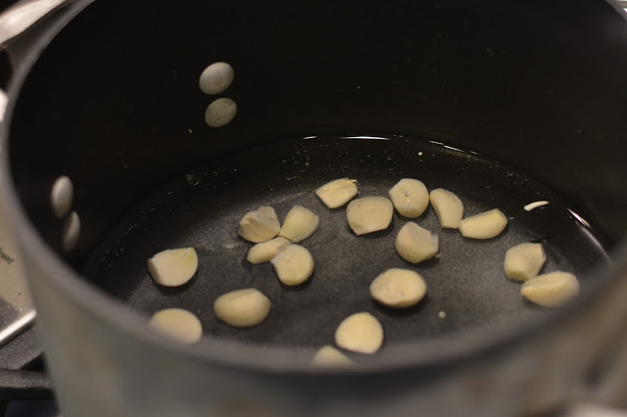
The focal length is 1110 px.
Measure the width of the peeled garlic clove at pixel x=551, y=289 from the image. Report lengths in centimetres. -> 1.4 centimeters
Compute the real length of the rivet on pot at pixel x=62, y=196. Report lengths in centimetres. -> 1.6 centimeters
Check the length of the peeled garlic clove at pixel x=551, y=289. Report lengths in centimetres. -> 2.3 centimeters
